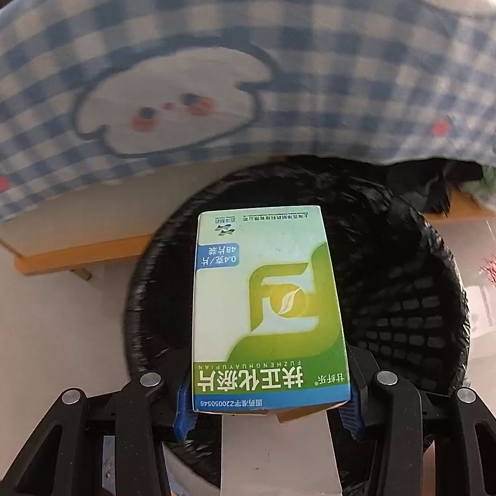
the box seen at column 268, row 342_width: 4.7 cm
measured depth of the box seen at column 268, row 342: 8.2 cm
